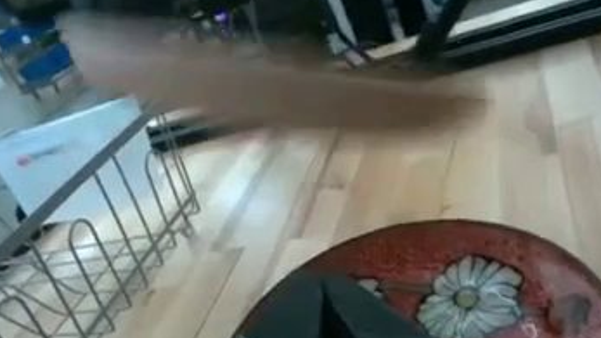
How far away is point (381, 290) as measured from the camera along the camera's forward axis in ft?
1.15

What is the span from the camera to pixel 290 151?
2.157 ft

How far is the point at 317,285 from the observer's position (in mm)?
96

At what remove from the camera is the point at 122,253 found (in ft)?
1.92

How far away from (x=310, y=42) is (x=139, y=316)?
0.39m

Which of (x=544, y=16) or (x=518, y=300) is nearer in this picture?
(x=518, y=300)

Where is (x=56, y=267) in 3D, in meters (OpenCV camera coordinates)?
(-0.277, 0.112, 0.615)

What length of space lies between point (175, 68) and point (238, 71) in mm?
21

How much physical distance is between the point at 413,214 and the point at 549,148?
12.1 cm

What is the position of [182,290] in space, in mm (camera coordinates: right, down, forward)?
(-104, 107, 485)

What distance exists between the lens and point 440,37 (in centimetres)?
64.8

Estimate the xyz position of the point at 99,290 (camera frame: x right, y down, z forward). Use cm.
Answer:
(-19.8, 11.9, 53.7)

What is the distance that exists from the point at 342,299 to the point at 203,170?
0.63m

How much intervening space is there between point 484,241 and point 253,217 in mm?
263

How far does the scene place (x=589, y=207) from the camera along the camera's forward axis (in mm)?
381

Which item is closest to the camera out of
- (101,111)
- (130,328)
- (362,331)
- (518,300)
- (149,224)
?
(362,331)

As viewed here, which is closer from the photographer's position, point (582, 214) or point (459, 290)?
point (459, 290)

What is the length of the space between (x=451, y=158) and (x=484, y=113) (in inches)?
3.10

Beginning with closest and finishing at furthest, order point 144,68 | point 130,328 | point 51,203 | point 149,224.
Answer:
point 144,68, point 51,203, point 130,328, point 149,224

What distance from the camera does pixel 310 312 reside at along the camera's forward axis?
0.08 meters

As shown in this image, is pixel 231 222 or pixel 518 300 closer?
pixel 518 300

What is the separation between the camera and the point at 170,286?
1.635 feet

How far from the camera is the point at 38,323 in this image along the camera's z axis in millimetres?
528
